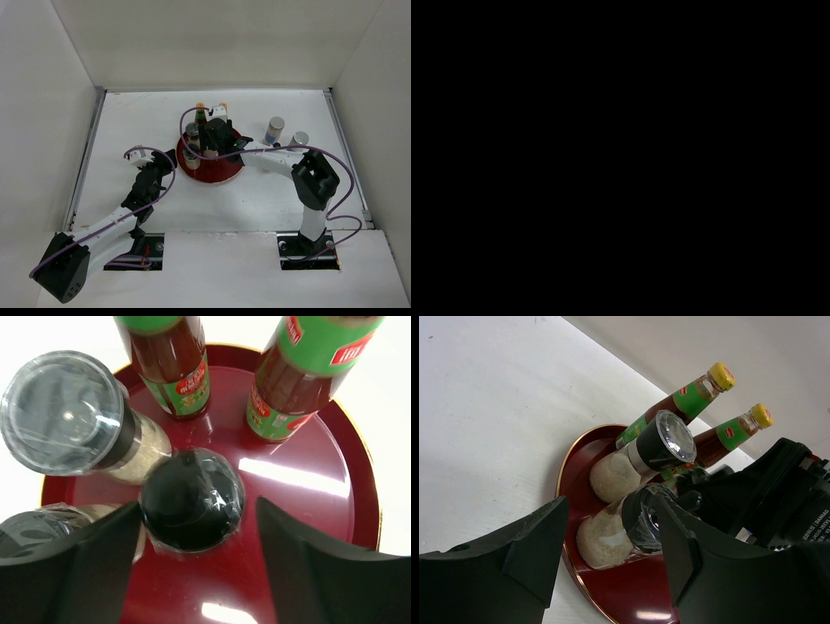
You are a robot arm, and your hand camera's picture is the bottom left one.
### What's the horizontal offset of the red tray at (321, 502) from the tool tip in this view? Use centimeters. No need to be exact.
right 11 cm

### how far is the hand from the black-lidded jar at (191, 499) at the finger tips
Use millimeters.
21 mm

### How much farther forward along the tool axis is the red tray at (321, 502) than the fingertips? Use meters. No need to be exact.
0.05 m

